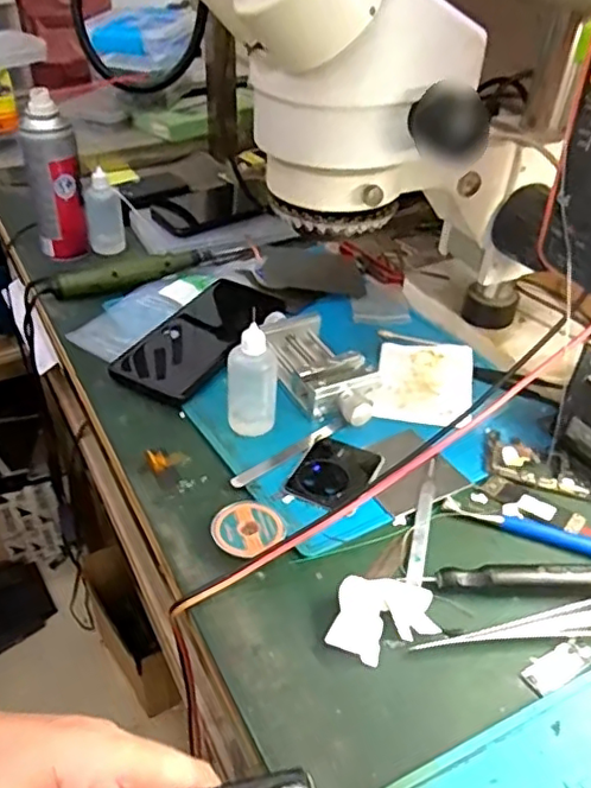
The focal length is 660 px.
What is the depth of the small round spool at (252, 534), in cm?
41.6
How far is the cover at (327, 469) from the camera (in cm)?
45.9
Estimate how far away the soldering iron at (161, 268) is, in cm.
66.0
